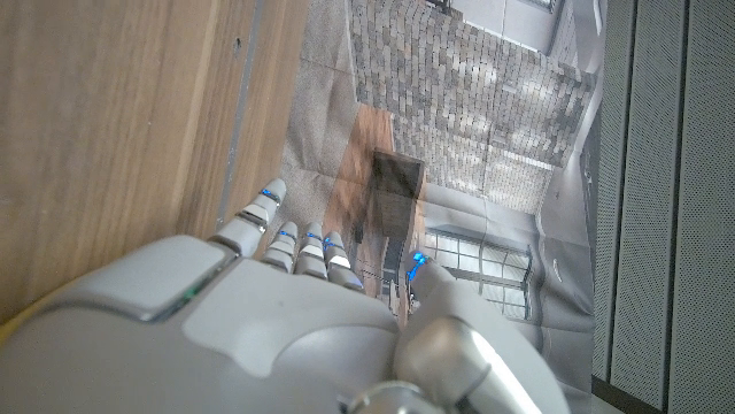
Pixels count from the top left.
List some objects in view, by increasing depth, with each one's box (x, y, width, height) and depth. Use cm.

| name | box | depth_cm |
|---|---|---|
| gray framed window | [424, 230, 108, 90] | 62.5 |
| gray perforated panel | [610, 1, 74, 407] | 114.1 |
| gray perforated panel | [593, 0, 42, 379] | 142.7 |

